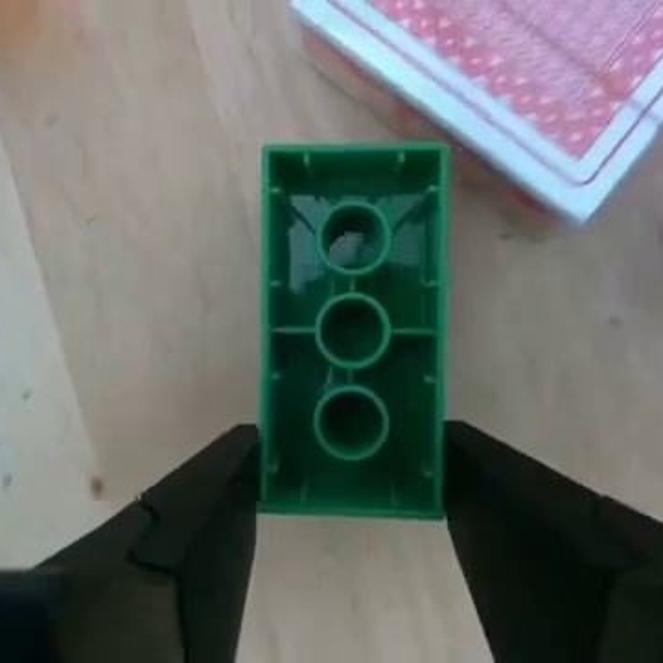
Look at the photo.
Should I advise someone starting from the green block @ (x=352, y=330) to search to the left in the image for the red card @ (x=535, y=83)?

No.

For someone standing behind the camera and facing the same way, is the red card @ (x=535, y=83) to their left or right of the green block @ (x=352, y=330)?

Right.

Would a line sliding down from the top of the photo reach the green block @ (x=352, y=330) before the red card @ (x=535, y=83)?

No.

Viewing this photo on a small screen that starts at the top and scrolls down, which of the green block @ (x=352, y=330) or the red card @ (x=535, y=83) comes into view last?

The green block.

